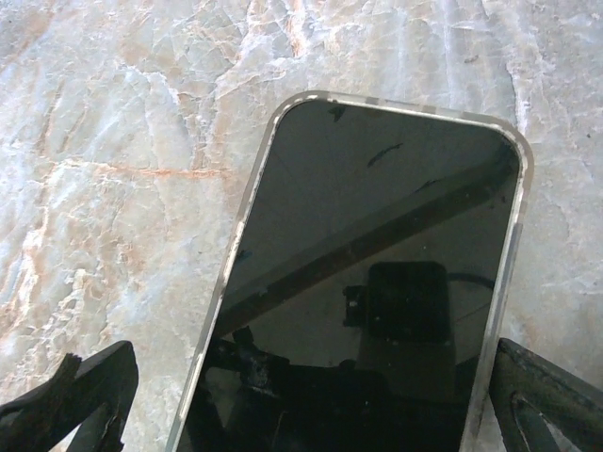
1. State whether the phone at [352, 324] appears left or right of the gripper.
Right.
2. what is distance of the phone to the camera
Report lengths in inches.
4.2 inches.
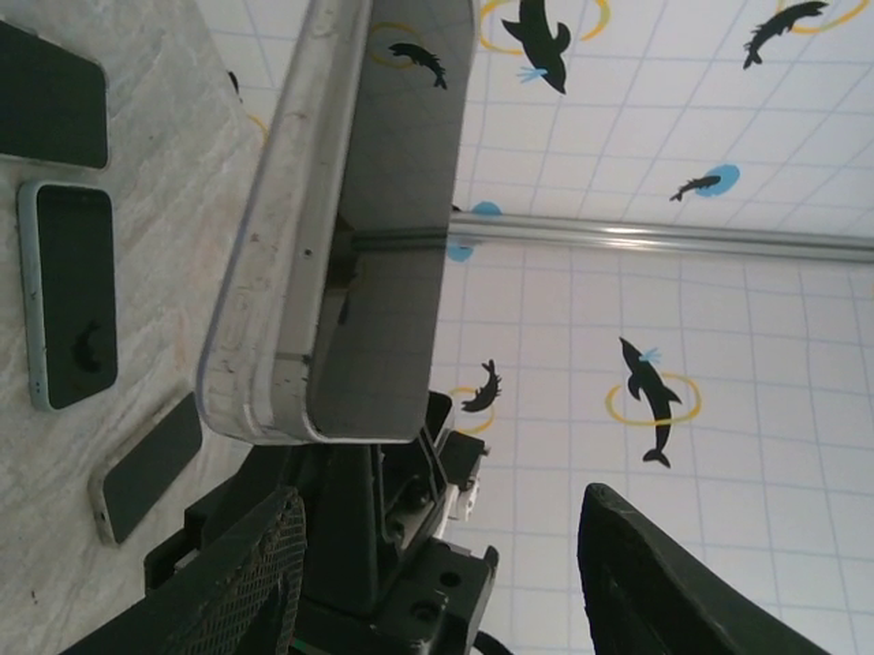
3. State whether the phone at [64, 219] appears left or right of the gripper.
Left.
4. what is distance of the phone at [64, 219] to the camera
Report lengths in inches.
13.4 inches.
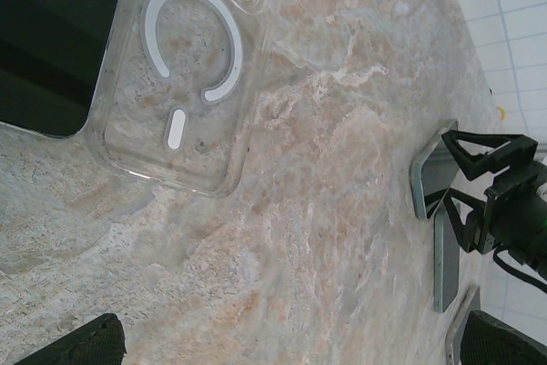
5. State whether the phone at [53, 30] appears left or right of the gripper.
Left.
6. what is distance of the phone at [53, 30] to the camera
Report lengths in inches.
4.9 inches.
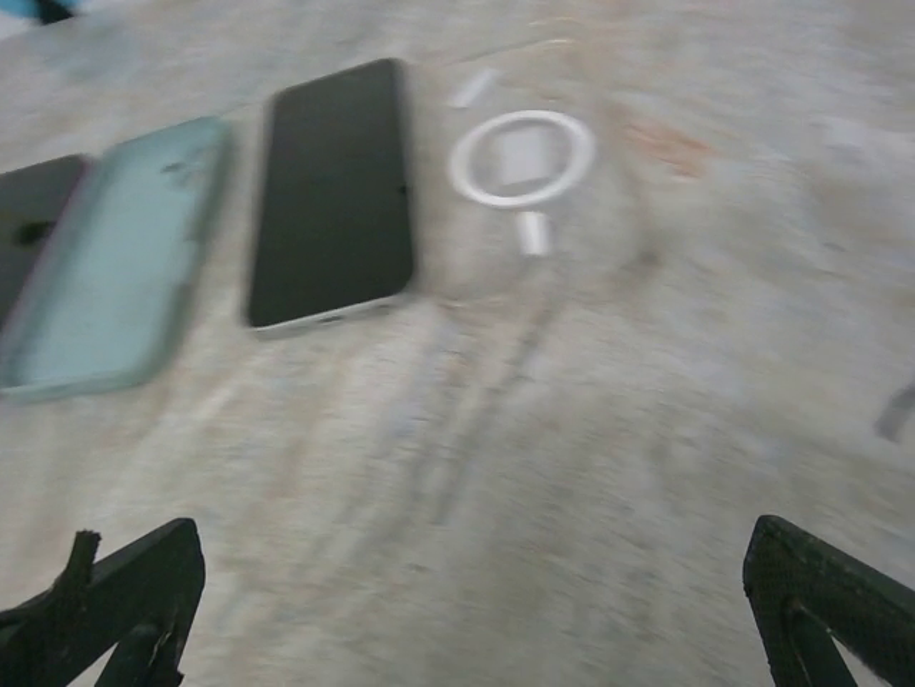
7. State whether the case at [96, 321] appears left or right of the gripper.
Left.
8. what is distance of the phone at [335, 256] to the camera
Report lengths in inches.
8.0 inches.
